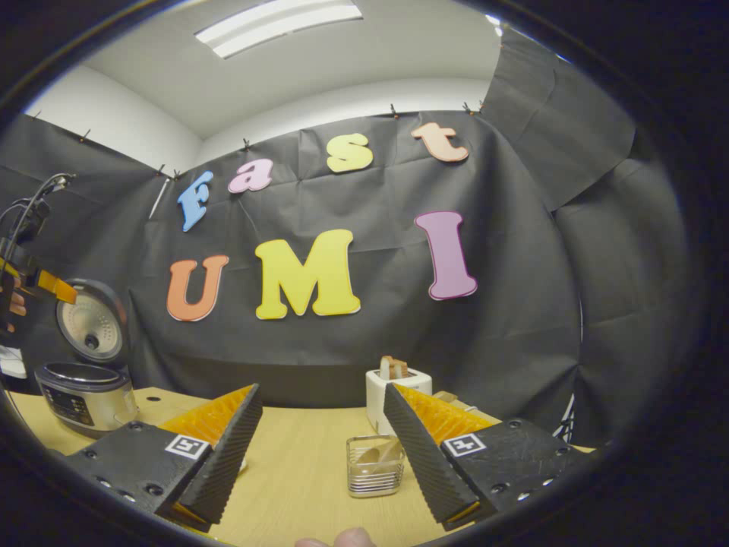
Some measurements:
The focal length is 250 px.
The distance between the lens and point (290, 203) is 91 cm.
Of the two, point (462, 266) and point (250, 116), the one nearest the camera is point (462, 266).
Relative to the camera, point (253, 467) sits at a depth of 28 cm.
Taking depth into account, point (253, 467) and point (290, 203) are 96 cm apart.
Point (489, 311) has a depth from the camera of 70 cm.
Point (508, 300) sits 69 cm from the camera.
